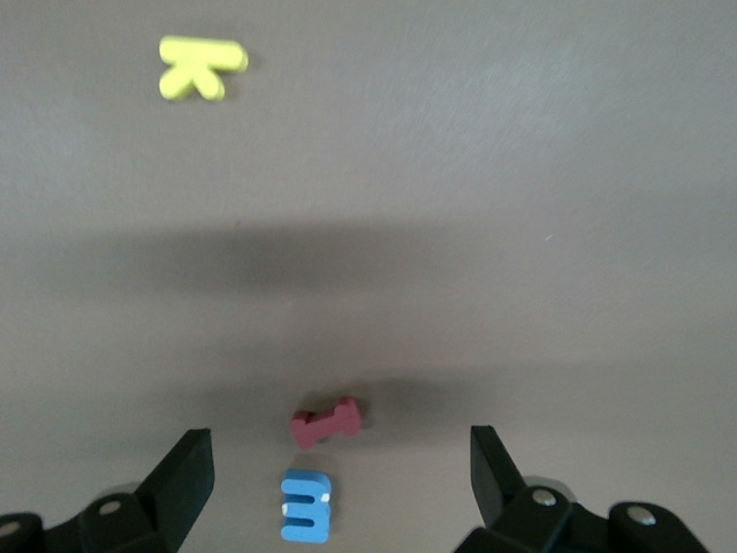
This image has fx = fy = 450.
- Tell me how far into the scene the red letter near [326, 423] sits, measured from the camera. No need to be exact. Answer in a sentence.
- It's about 209 mm away.
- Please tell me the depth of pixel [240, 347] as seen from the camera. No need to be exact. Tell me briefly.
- 210 mm.
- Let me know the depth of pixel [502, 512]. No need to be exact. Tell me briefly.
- Estimated at 102 mm.
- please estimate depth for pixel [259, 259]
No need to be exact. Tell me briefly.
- 201 mm from the camera.
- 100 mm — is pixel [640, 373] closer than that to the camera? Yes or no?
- No
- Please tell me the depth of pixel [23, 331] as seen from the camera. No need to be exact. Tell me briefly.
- 213 mm or so.
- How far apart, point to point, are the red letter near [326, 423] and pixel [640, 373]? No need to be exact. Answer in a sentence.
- That's roughly 148 mm.
